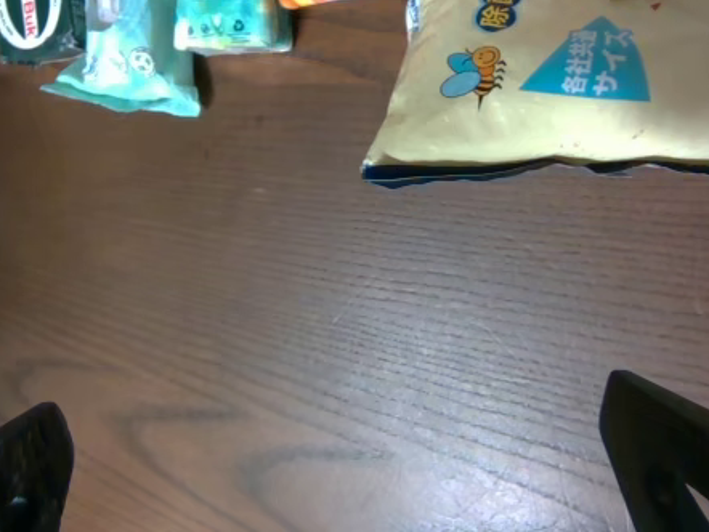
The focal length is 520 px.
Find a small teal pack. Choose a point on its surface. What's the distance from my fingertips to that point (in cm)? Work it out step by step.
Where the fingertips would meet: at (318, 432), depth ~ 9.5 cm
Small teal pack: at (233, 18), depth ~ 22.2 cm
Ahead = object depth - fingertip depth = 22.2 - 9.5 = 12.7 cm
Right of the fingertips ~ -3.7 cm
Down from the fingertips ~ -13.0 cm
Distance = sqrt(ahead**2 + right**2 + down**2) = sqrt(12.7**2 + (-3.7)**2 + (-13.0)**2) = 18.5 cm
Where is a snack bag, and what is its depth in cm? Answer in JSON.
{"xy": [603, 77], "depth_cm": 13.5}
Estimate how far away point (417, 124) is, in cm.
14.9
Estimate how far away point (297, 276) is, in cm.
26.5
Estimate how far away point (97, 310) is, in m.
0.34
